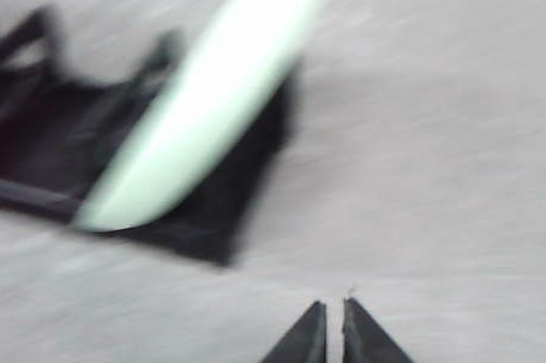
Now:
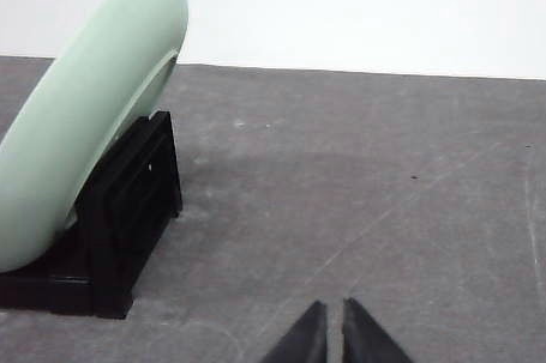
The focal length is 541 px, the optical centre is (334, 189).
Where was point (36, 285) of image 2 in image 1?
[157, 229]
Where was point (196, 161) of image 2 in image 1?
[311, 71]
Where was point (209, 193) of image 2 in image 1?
[320, 120]
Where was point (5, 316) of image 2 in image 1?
[130, 251]
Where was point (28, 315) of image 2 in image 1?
[149, 250]
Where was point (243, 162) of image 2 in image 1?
[362, 78]
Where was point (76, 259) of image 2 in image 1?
[193, 210]
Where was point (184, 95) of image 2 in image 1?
out of view
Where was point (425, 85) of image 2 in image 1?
out of view
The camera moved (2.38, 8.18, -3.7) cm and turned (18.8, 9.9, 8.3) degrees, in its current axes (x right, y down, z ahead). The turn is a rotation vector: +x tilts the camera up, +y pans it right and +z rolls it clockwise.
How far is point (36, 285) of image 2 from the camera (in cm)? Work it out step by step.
Match in image 1: (157, 229)
Lens distortion: small
Without the rotation = (157, 229) rotated by (-18.8, -9.9, -8.3) degrees = (46, 469)
Disparity in y = 469 − 285 = 184 px
Pixels from centre = 469 − 189 = 280 px
Depth = (focal length × move down − pixels from centre × move ahead) / disparity = (541 × 8.18 − 280 × (-3.7)) / 184 = (4425.38 − (-1036)) / 184 = 5461.38 / 184 = 29.7 cm
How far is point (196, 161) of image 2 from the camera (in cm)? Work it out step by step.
Match in image 1: (311, 71)
Lens distortion: small
Without the rotation = (311, 71) rotated by (-18.8, -9.9, -8.3) degrees = (212, 261)
Disparity in y = 261 − 161 = 100 px
Pixels from centre = 261 − 189 = 72 px
Depth = (focal length × move down − pixels from centre × move ahead) / disparity = (541 × 8.18 − 72 × (-3.7)) / 100 = (4425.38 − (-266.4)) / 100 = 4691.78 / 100 = 46.9 cm
